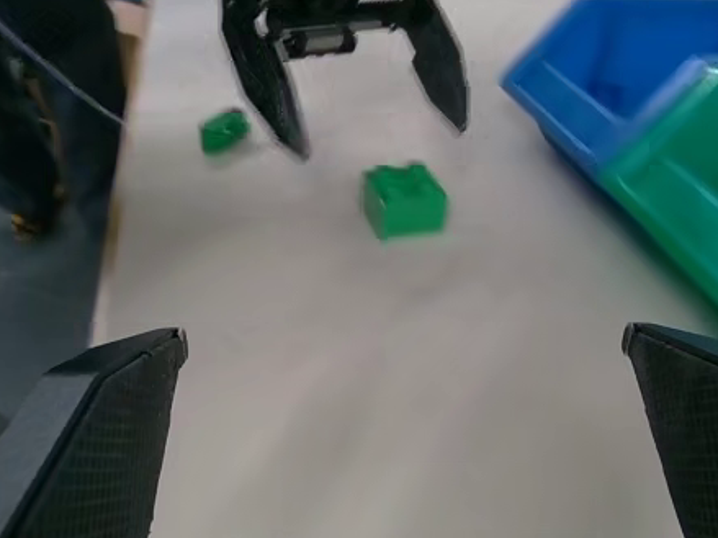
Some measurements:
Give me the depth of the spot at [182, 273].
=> 26.6 centimetres
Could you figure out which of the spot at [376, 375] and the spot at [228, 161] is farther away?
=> the spot at [228, 161]
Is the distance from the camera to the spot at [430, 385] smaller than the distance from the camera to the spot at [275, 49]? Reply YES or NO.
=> YES
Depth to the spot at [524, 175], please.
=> 34.4 centimetres
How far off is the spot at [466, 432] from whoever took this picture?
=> 20.4 centimetres
